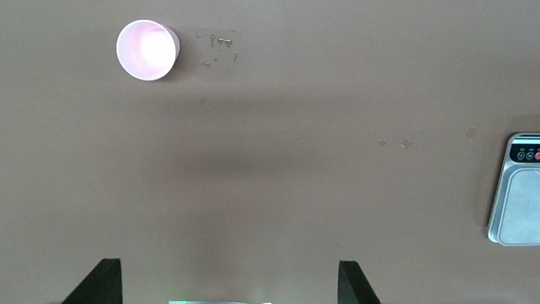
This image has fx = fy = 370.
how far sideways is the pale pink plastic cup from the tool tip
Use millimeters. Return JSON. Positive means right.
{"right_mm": -146}

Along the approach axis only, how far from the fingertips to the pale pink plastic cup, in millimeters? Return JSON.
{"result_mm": 386}

